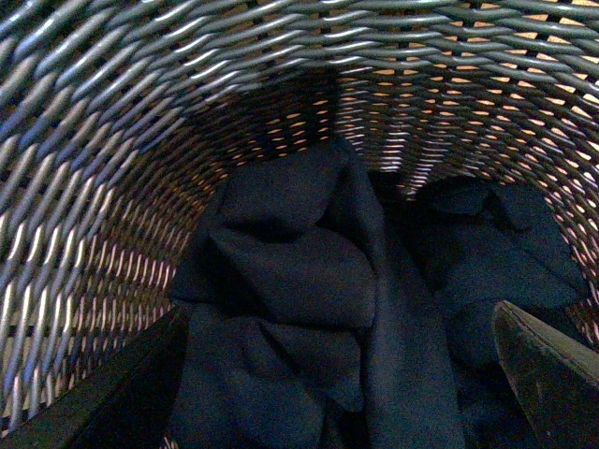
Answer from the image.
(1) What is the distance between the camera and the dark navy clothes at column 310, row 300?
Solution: roughly 18.1 centimeters
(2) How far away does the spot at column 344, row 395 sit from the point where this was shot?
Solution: roughly 17.7 centimeters
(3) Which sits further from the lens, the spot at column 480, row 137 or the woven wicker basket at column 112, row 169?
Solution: the spot at column 480, row 137
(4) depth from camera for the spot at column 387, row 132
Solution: roughly 25.1 centimeters
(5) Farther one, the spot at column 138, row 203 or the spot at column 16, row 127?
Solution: the spot at column 138, row 203
